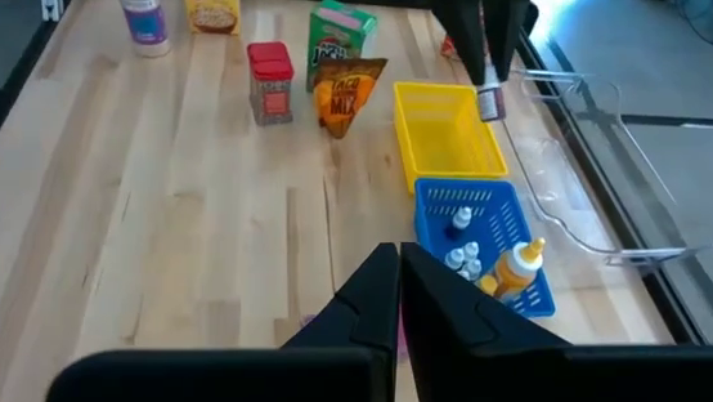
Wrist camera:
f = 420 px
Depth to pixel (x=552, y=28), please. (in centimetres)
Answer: 239.6 cm.
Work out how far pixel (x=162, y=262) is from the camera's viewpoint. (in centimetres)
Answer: Roughly 41.2 cm.
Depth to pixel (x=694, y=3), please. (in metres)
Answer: Depth: 2.744 m.
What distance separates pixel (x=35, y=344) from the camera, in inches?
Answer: I'd estimate 14.0 in.
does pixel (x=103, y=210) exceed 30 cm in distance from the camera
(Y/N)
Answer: Y.
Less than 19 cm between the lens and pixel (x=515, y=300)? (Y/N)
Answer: N.
